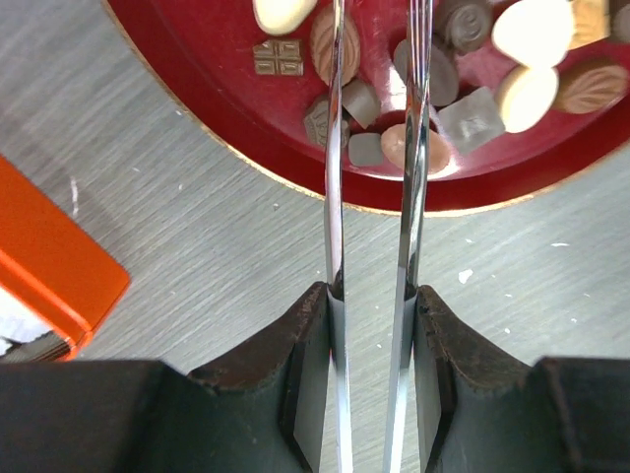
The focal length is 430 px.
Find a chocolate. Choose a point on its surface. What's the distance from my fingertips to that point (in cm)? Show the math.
Where the fingertips would meet: pixel (368, 290), depth: about 14.9 cm
Chocolate: pixel (279, 61), depth: about 20.4 cm
Forward = object depth - fingertip depth = 20.4 - 14.9 = 5.5 cm
Right of the fingertips: about -4.4 cm
Down from the fingertips: about -10.3 cm
Total distance = sqrt(forward^2 + right^2 + down^2) = sqrt(5.5^2 + (-4.4)^2 + (-10.3)^2) = 12.5 cm
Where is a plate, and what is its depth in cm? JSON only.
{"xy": [194, 38], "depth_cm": 20.2}
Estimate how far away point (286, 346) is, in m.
0.09
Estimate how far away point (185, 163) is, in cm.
23.6
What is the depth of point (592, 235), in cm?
27.6
